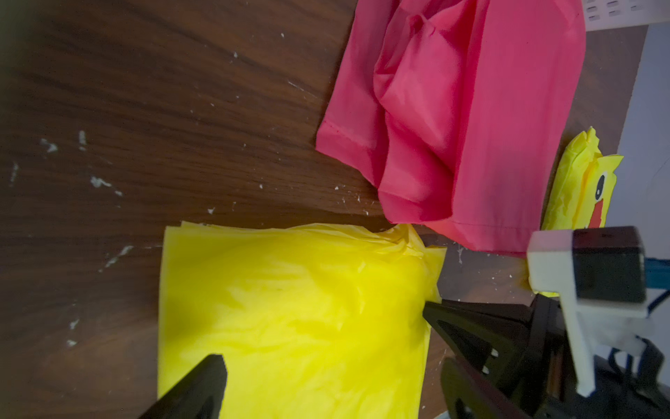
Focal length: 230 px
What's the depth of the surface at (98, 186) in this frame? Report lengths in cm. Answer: 10.4 cm
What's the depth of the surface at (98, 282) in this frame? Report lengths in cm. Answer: 10.9 cm
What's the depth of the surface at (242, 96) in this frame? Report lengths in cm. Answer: 12.7 cm
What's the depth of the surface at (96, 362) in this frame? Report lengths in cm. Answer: 11.3 cm
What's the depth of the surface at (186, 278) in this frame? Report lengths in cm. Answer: 12.4 cm
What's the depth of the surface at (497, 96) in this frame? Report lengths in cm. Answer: 16.7 cm
